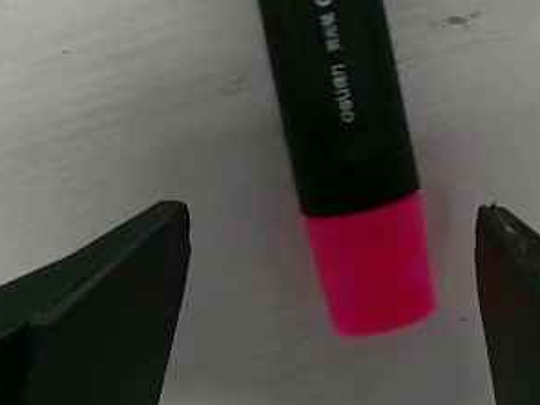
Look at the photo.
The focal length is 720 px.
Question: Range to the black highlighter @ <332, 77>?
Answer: 5.7 inches

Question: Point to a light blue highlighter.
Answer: I can't answer that: there isn't a light blue highlighter in the photo.

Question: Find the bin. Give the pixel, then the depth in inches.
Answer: This photo doesn't show any bin.

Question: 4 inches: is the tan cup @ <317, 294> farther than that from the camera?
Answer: I can't see the tan cup here.

